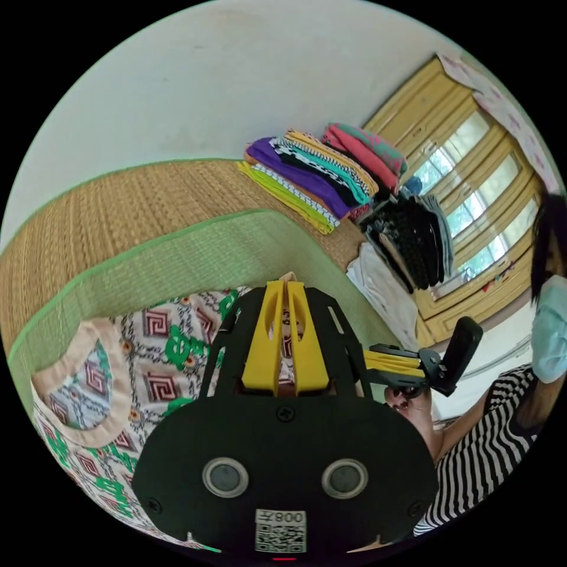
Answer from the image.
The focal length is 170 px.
Report the depth value at point (218, 224).
0.304 m.
In terms of distance from the camera, by what margin does point (369, 318) exceed point (245, 319)?
By about 0.331 m.
Guess how far point (414, 342) is from the lens.
0.484 m.
What depth does the camera see point (245, 163) at?
Depth: 0.445 m.
How much distance separates the camera from point (173, 241)?
Close to 0.238 m.
i need the depth for point (237, 155)
Roughly 0.453 m from the viewpoint.
If you measured straight from point (218, 224) to point (173, 241) with a ruler, what would you get?
They're about 0.099 m apart.
